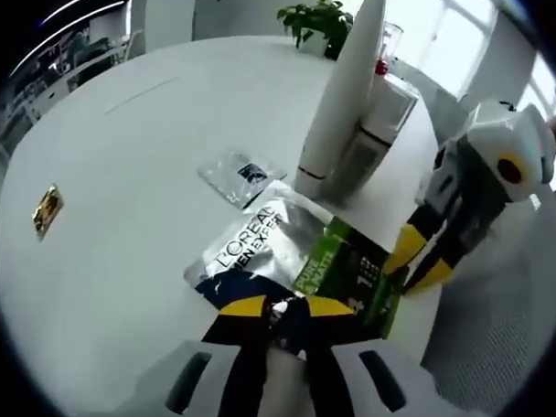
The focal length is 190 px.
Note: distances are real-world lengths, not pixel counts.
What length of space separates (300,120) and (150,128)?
0.21m

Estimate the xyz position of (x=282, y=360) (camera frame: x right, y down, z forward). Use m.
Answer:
(0.002, 0.102, 0.100)

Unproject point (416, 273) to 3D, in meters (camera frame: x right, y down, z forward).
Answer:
(0.118, 0.056, 0.128)

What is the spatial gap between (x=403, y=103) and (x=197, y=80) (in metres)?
0.38

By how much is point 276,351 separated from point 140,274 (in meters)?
0.11

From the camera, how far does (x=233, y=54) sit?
47.2 cm

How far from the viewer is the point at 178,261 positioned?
12.7 centimetres

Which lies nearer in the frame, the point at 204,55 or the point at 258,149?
the point at 258,149

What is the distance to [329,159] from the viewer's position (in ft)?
0.45

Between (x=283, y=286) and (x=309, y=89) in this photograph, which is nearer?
(x=283, y=286)

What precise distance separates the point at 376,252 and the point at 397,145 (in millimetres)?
238

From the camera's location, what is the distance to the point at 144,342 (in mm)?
86

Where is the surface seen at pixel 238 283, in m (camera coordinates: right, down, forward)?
(-0.028, 0.051, 0.125)

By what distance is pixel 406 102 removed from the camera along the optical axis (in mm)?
90

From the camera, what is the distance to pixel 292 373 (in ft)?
0.31

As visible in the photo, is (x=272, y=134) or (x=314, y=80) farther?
(x=314, y=80)

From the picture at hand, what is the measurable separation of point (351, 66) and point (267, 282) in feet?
0.48

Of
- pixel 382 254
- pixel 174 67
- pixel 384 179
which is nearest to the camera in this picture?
pixel 382 254

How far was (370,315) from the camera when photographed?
12.2 centimetres

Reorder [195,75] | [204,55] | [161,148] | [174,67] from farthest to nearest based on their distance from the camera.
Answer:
[204,55], [174,67], [195,75], [161,148]

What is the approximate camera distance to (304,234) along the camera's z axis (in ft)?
0.50

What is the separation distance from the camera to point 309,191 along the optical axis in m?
0.17

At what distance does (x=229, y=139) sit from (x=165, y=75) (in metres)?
0.34
